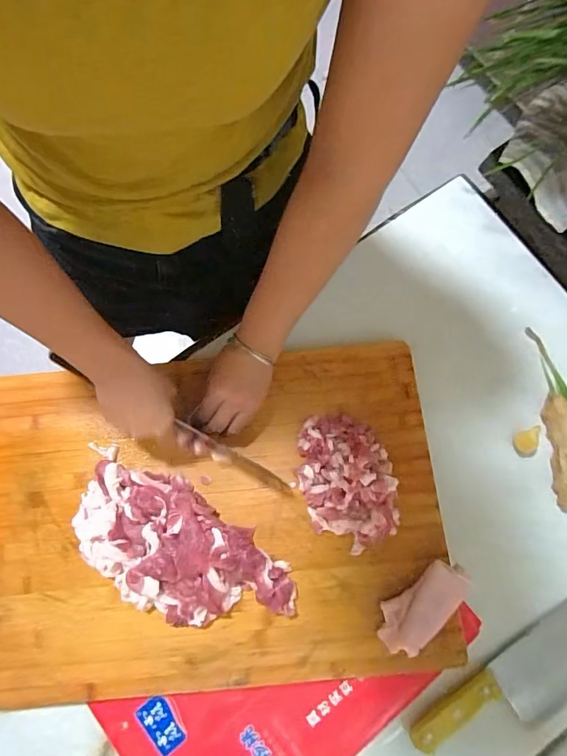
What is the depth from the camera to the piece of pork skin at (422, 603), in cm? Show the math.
Edges: (460, 568), (386, 647)
Physical size across the view ≈ 11.5 cm
Apparent size = √((460 - 386)² + (647 - 568)²) = 108 px
Focal length ≈ 440 px
Depth = focal length · physical size / apparent size = 440 · 11.5 / 108 = 46.9 cm
